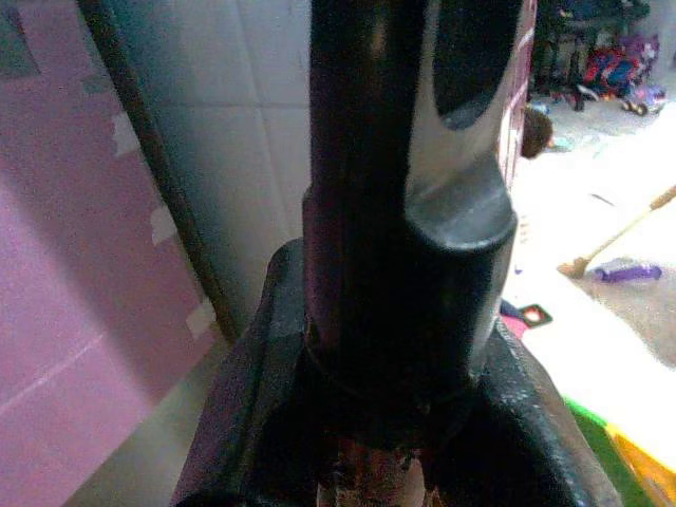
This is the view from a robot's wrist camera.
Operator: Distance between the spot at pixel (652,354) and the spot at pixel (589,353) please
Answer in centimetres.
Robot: 12.8
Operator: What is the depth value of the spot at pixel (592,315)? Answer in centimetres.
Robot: 108.4
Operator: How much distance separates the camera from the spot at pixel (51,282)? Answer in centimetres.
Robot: 36.9
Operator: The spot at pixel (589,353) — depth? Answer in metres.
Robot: 0.994
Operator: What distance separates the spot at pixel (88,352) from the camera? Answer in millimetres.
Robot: 406
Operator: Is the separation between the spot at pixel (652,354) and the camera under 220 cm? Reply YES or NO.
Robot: YES
